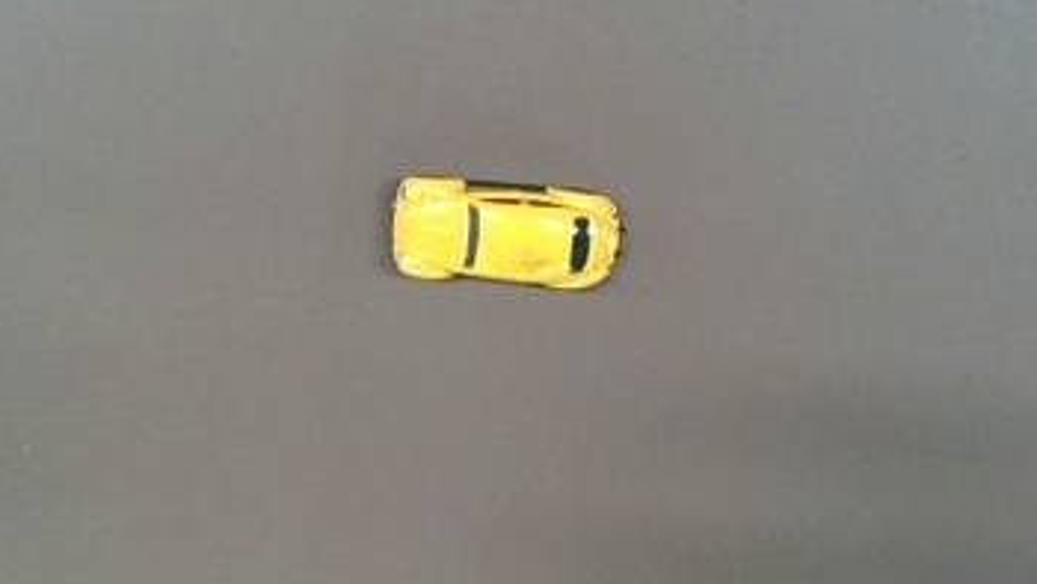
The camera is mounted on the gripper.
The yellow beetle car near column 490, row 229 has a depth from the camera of 51.9 centimeters.
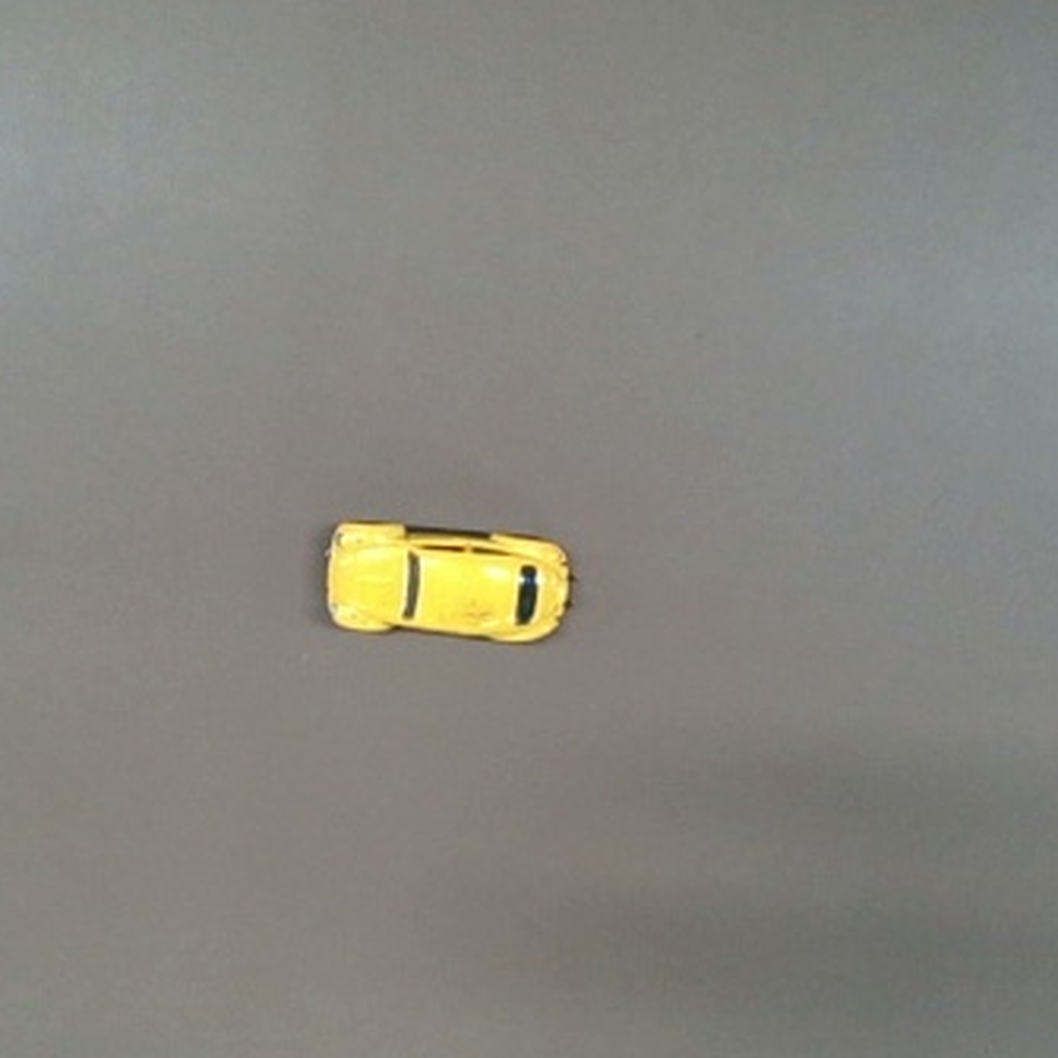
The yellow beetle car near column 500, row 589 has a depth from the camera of 52.0 centimeters.
